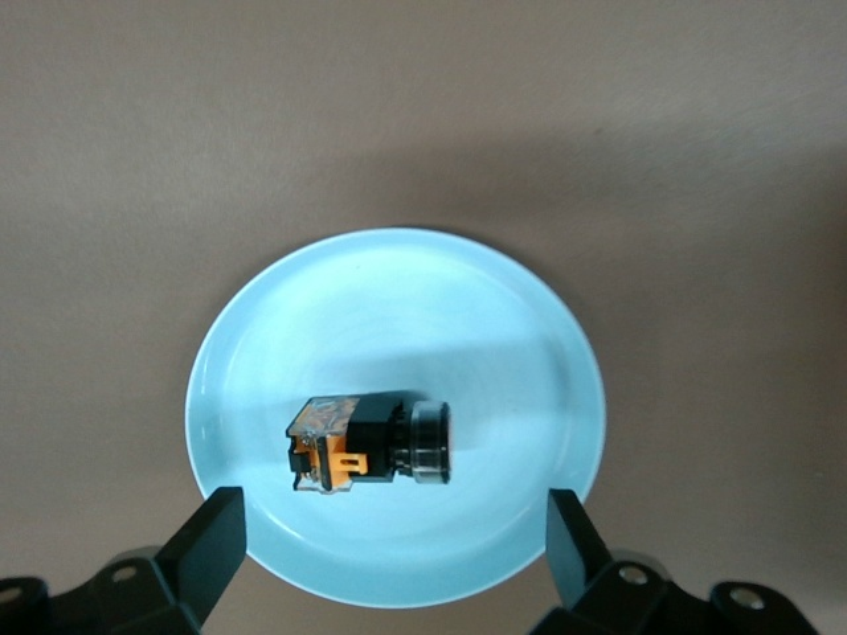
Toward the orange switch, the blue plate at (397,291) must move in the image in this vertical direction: down.
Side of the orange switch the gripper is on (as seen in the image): right
